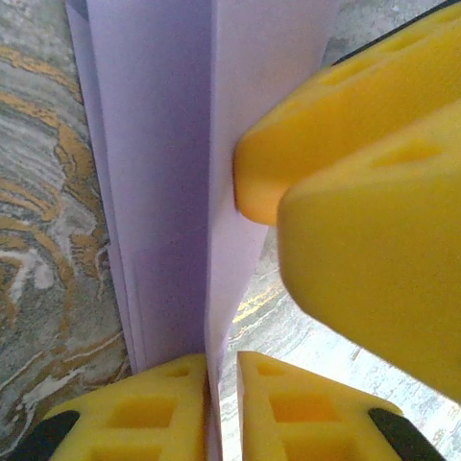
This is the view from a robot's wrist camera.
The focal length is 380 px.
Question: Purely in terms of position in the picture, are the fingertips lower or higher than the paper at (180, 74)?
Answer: lower

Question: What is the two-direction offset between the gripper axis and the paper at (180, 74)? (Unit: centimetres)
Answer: 0.9 to the left, 6.7 up

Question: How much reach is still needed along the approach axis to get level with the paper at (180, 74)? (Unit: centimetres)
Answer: 1.4

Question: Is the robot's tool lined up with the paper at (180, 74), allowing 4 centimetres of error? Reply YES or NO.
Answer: NO

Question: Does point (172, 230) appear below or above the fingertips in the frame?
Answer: above

